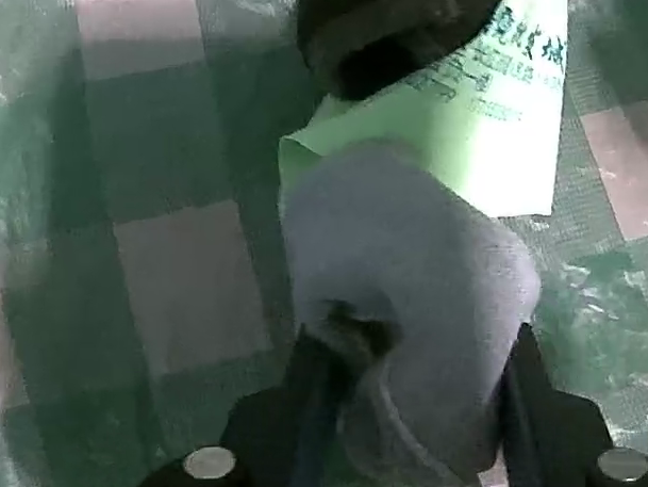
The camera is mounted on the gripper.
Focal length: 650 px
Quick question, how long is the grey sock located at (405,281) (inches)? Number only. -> 2.3
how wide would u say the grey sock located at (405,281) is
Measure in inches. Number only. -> 1.5
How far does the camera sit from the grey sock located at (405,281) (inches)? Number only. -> 4.0
